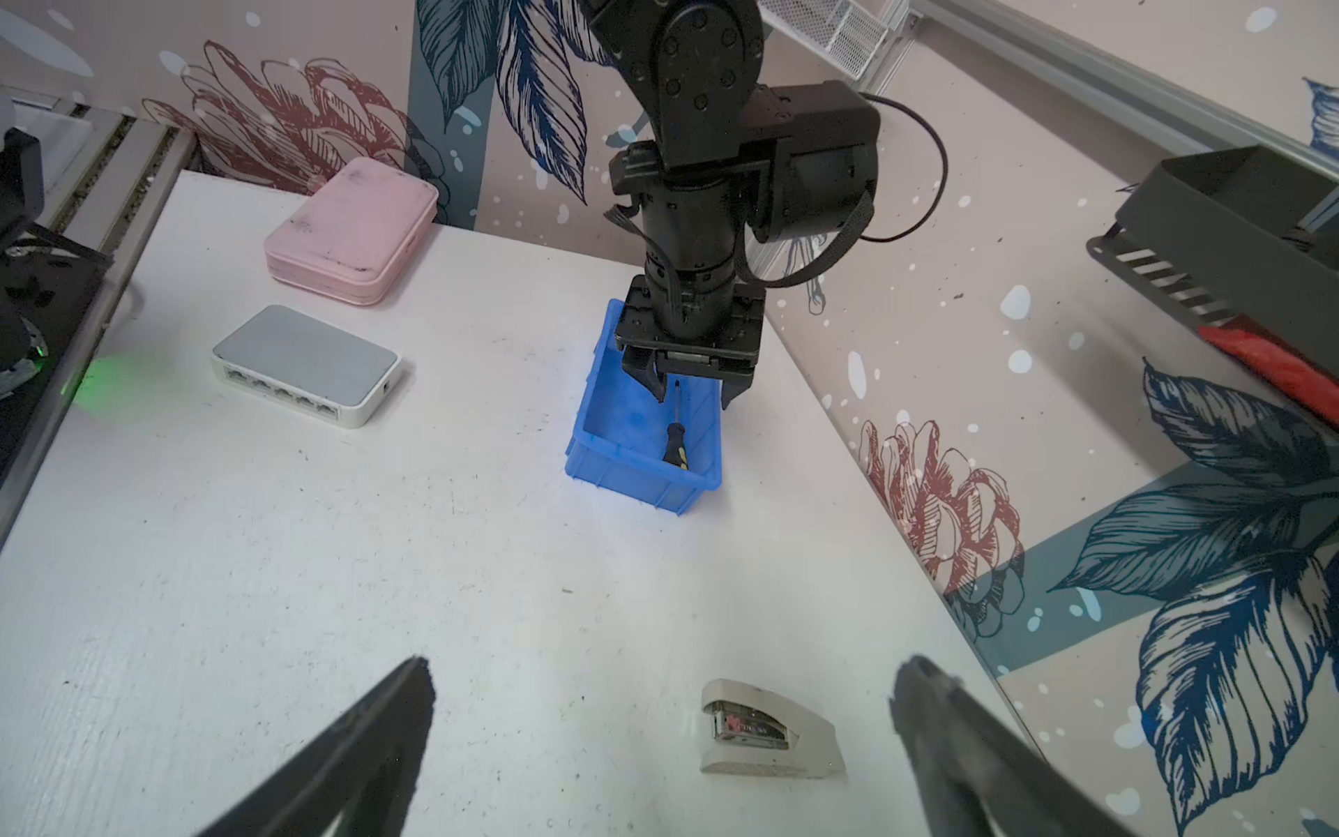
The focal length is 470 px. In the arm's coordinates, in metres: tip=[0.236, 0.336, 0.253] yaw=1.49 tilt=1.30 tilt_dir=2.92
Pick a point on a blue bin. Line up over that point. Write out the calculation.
Blue bin: pixel (616, 448)
Spot straight below the gripper: below the picture
Error right in the picture ≈ 0.041 m
Error up in the picture ≈ 0.220 m
Picture right, in the arm's axes = (cos(yaw), sin(yaw)) = (cos(1.49), sin(1.49)) = (0.081, 0.997)
Picture up, in the arm's axes = (-sin(yaw), cos(yaw)) = (-0.997, 0.081)
Move = error right × picture right + error up × picture up = 0.041 × (0.081, 0.997) + 0.220 × (-0.997, 0.081) = (-0.216, 0.059) m
New position = tip + move = (0.236, 0.336) + (-0.216, 0.059) = (0.020, 0.395) m
Distance to move = √((-0.216)² + 0.059²) = 0.224 m
Lined up before moving (within 0.02 m)? 0.224 ≥ 0.02, so no
